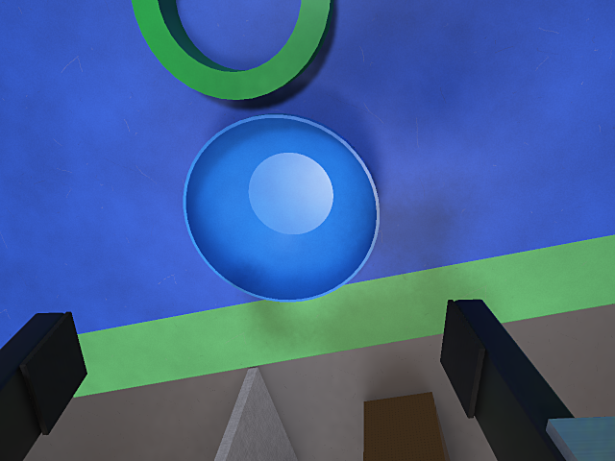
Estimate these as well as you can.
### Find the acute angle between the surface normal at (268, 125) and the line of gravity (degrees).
54

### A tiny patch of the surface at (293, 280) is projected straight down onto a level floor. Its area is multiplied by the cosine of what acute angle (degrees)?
66

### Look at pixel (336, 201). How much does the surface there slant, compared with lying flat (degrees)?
29

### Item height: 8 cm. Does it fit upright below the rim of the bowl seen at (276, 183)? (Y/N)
N

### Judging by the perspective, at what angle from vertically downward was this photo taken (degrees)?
24

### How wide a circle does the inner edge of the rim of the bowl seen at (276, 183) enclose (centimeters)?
11

